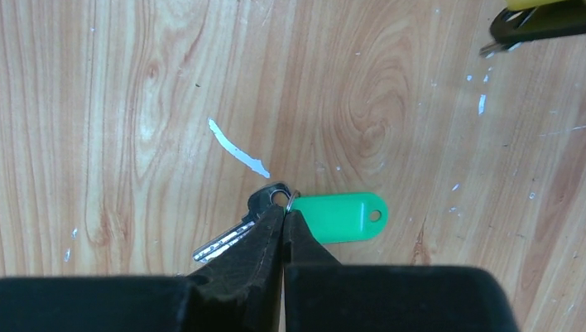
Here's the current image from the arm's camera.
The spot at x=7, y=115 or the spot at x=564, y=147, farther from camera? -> the spot at x=564, y=147
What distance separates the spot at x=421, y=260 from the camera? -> 6.7 in
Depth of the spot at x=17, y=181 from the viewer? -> 5.6 in
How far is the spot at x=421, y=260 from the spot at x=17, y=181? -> 7.1 in
